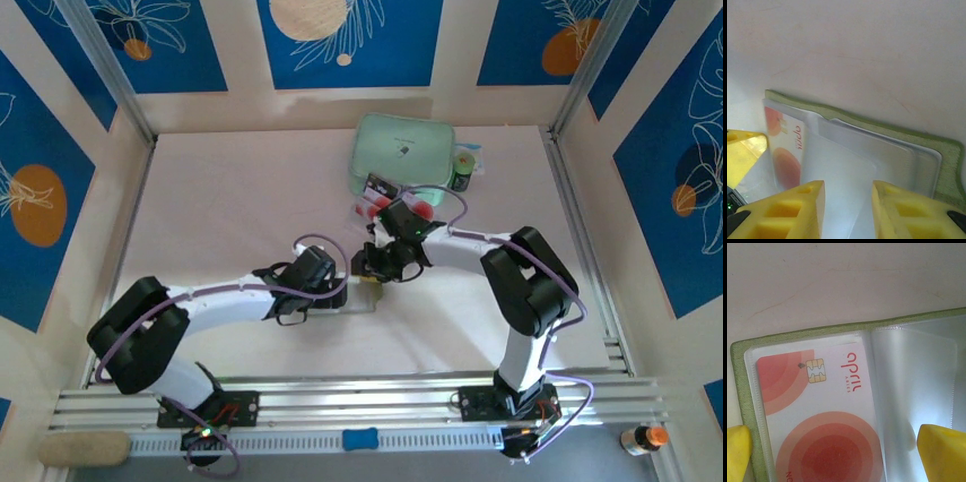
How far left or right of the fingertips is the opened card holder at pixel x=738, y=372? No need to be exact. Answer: 5 cm left
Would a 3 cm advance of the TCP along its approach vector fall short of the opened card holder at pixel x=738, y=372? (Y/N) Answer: N
